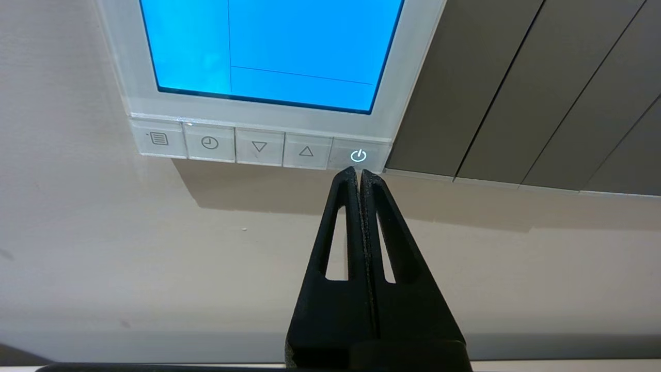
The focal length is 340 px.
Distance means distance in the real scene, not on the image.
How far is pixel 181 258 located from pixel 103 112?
9.4 cm

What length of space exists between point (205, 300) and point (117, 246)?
2.75 inches

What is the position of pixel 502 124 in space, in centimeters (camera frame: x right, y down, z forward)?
(5.9, -2.3, 11.6)

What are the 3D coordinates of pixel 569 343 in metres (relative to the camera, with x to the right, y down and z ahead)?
(0.229, 0.147, 0.320)

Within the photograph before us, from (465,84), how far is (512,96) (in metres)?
0.018

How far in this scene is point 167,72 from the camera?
0.094m

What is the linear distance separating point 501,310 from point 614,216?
0.377ft

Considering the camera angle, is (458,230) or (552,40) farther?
(458,230)

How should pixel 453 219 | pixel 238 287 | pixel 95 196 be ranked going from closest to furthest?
1. pixel 95 196
2. pixel 453 219
3. pixel 238 287

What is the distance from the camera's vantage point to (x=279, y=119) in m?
0.107

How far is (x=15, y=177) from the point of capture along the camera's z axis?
13.8 centimetres

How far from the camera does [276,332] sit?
26.4 centimetres

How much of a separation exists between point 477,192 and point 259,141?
0.109 meters

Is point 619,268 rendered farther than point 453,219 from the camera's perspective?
Yes

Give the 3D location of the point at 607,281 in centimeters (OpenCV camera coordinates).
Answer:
(19.6, 6.4, 23.6)

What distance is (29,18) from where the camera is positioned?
9.7 centimetres

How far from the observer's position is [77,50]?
0.104 meters

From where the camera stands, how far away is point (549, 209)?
0.175m

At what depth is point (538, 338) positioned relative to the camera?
1.005 ft

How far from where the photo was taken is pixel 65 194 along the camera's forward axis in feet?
0.481

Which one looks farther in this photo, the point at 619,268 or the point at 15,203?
the point at 619,268

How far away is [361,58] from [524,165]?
7.9 cm

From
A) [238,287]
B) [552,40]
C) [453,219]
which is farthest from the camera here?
[238,287]
